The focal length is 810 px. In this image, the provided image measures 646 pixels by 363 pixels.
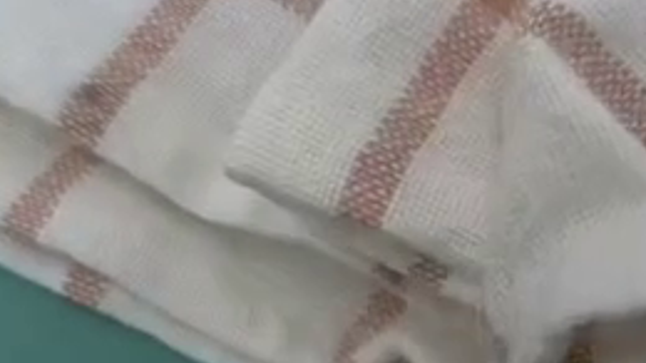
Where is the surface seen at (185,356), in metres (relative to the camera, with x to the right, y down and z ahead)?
(-0.024, 0.031, 0.144)

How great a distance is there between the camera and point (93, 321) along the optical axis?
146 mm

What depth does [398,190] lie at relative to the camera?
0.112 metres

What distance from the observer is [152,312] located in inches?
5.69

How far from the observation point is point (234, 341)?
0.140 metres

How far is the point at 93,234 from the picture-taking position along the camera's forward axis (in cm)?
14.5

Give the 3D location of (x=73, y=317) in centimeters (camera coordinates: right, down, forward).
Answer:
(-4.2, 2.4, 14.6)

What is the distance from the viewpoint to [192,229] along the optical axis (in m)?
0.146

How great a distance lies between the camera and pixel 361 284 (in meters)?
0.140

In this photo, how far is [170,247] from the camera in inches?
5.70

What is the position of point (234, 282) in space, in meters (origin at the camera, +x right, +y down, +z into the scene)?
(-0.015, 0.018, 0.143)

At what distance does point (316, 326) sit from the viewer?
5.50 inches
